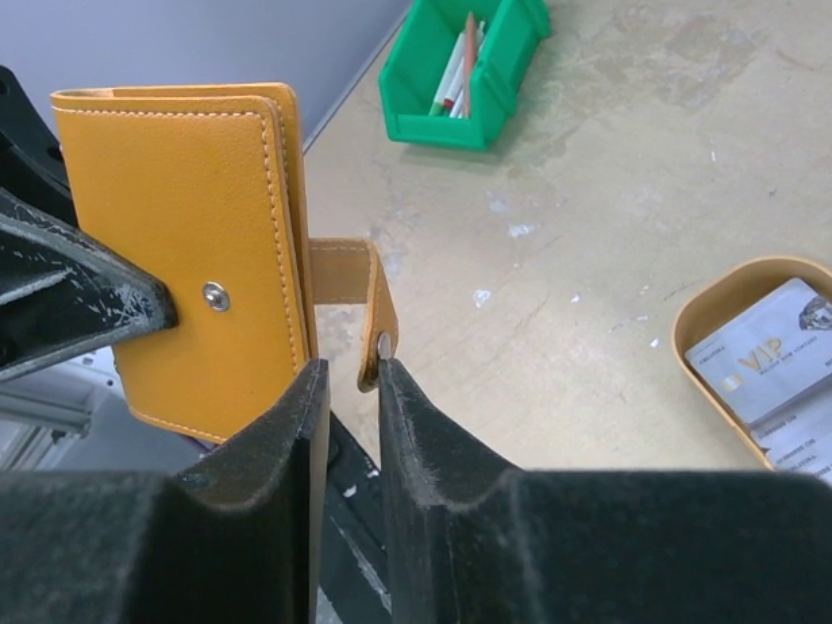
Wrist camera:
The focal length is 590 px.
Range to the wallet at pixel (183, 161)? 14.3 centimeters
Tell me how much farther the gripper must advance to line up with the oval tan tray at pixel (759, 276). 17.6 centimeters
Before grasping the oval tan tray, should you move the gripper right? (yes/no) Yes
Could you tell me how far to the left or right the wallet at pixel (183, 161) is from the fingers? 4.1 centimeters to the left
